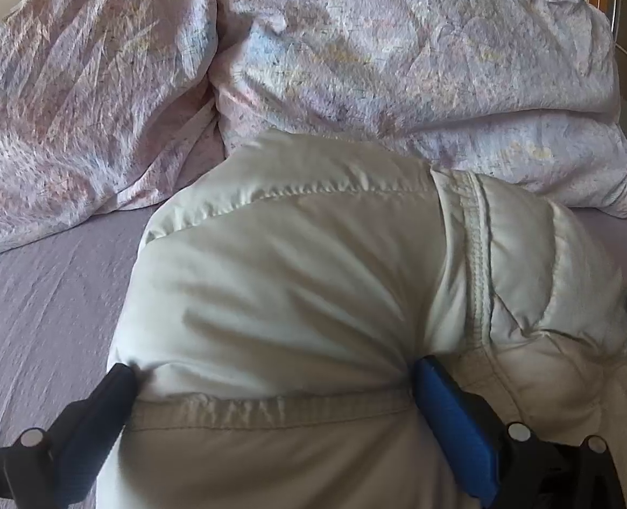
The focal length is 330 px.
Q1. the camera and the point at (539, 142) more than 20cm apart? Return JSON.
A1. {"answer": true}

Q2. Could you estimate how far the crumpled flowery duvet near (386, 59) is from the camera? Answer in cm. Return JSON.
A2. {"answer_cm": 25.9}

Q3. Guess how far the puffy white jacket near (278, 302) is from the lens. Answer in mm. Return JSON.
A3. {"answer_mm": 97}

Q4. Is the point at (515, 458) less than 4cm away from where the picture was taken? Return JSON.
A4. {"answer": false}

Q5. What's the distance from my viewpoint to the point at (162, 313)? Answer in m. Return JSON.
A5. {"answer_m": 0.098}

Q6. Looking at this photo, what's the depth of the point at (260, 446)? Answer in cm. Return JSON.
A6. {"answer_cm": 8.1}

